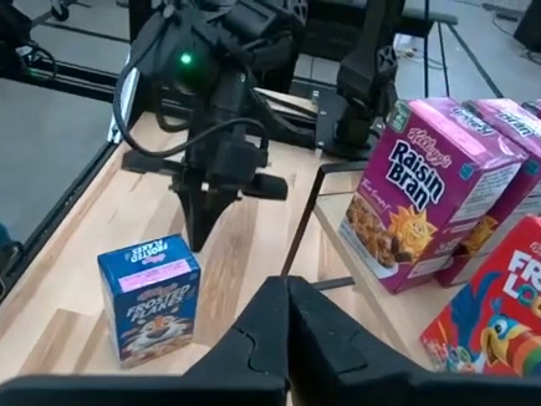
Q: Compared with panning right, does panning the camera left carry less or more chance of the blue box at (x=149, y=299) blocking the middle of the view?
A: More
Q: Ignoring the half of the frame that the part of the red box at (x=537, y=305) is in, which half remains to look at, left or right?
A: Left
